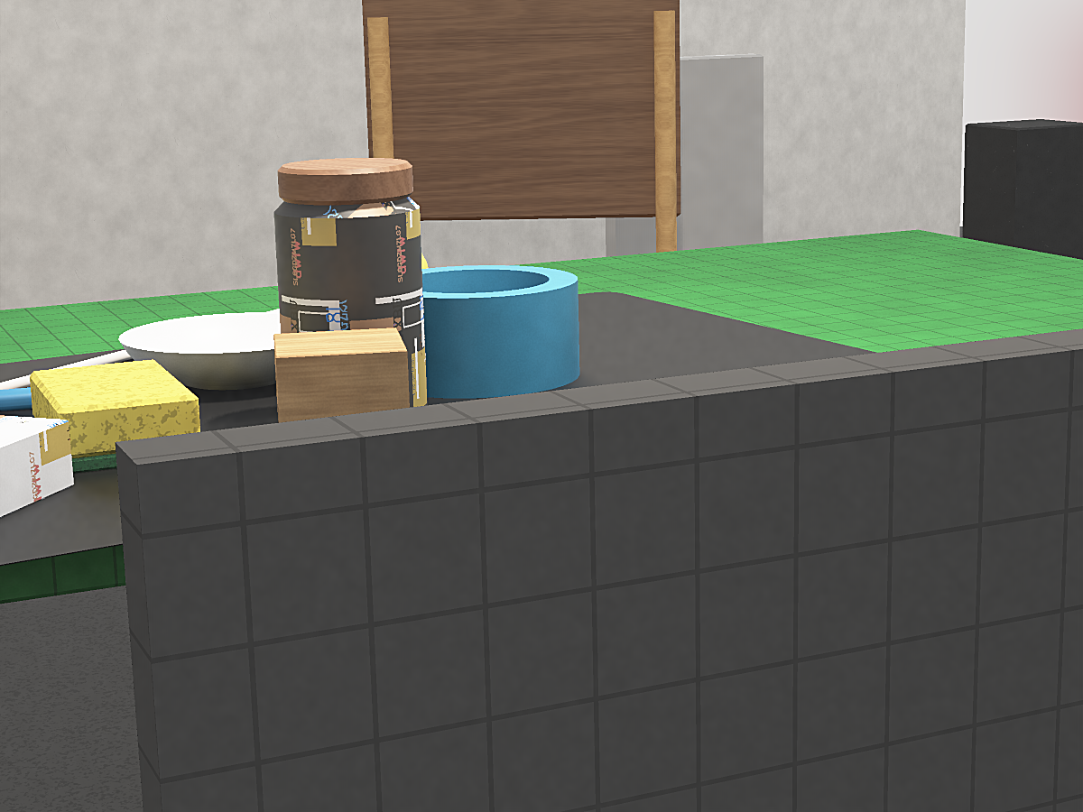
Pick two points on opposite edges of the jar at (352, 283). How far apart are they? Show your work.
Real size ≈ 6.2 cm
Edges: (278, 286), (421, 281)
Apparent size = √((421 - 278)² + (286 - 281)²) = 143 px
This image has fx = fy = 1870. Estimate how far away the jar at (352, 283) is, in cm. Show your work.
Depth = focal length · real size / apparent size = 1870 · 6.2 / 143 = 81.1 cm
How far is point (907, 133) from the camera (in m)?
5.80
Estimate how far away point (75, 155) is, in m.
3.97
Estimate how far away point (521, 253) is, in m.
4.83
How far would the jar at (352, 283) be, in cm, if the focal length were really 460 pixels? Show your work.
Depth = focal length · real size / apparent size = 460 · 6.2 / 143 = 19.9 cm
